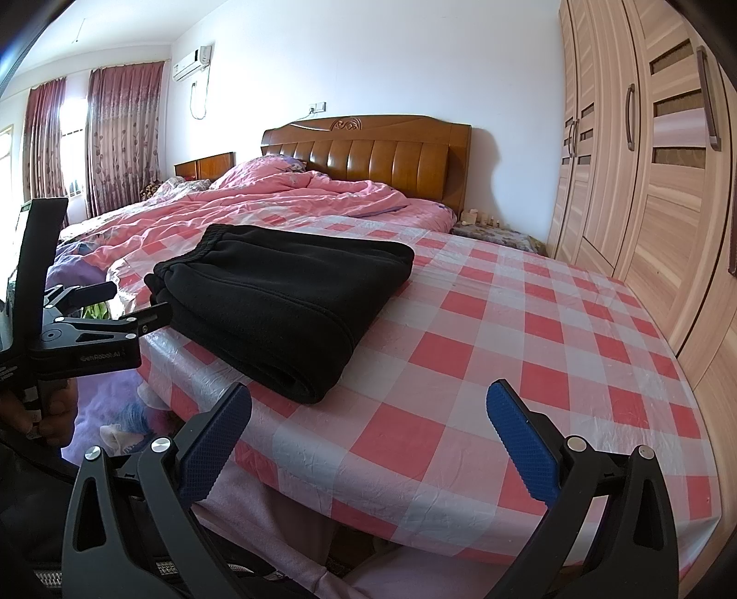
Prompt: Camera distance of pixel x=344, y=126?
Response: Approximately 181 centimeters.

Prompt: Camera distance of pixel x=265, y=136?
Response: Approximately 218 centimeters.

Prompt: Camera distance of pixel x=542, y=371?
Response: Approximately 26 centimeters.

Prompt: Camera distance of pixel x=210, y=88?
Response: Approximately 229 centimeters.

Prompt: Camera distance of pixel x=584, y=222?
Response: Approximately 85 centimeters.

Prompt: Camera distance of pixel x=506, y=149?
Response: Approximately 148 centimeters.

